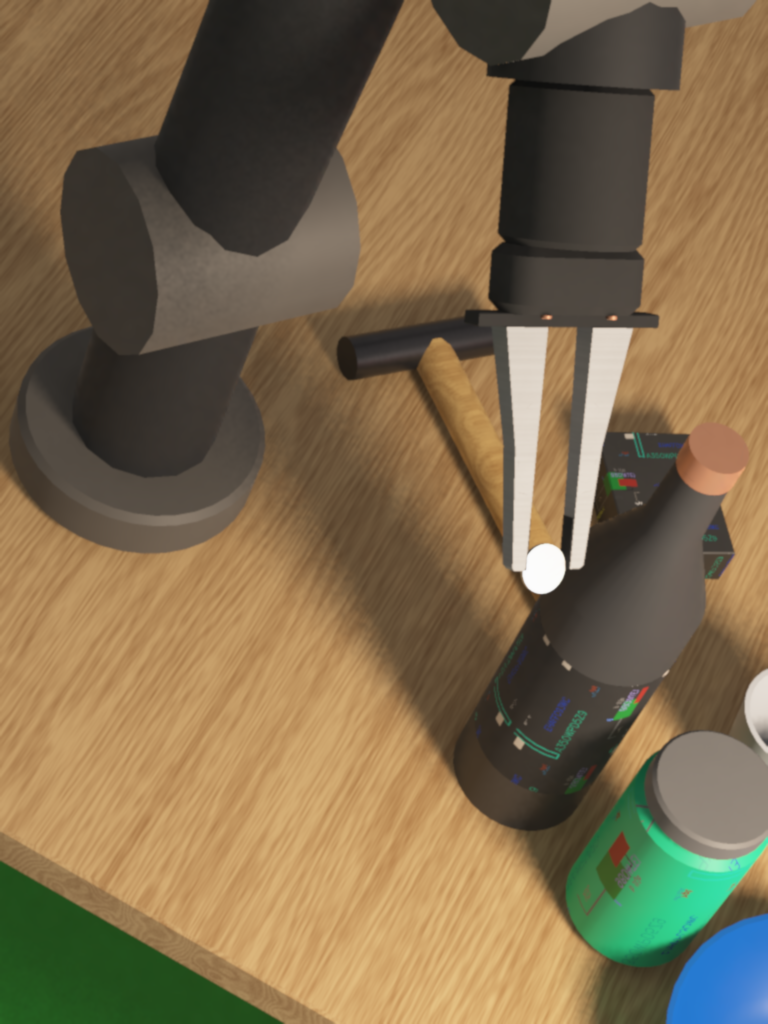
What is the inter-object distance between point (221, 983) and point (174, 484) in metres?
0.279

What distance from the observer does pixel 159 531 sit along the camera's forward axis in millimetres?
1534

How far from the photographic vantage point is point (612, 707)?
1.419 meters

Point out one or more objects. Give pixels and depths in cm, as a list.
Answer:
- coin [543,568]: 123.8 cm
- jar [671,849]: 139.7 cm

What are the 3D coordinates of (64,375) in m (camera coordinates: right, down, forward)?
(-0.179, -0.076, 1.567)

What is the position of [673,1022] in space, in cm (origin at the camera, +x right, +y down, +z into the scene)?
(14.7, 25.9, 142.2)

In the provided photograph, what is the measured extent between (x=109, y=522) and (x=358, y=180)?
34.9cm

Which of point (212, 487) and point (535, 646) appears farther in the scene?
point (212, 487)

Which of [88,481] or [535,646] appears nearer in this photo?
[535,646]

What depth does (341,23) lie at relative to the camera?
1.253m

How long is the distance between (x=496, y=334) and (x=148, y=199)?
0.795ft

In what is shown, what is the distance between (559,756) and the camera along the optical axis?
1.456m

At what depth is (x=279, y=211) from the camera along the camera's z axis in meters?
1.369

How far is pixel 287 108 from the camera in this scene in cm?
129.9

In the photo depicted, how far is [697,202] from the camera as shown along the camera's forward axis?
184.2cm

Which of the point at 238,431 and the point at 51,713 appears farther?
the point at 238,431

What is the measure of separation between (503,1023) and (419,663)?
0.718 feet

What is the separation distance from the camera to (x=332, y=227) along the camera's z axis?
1.417m
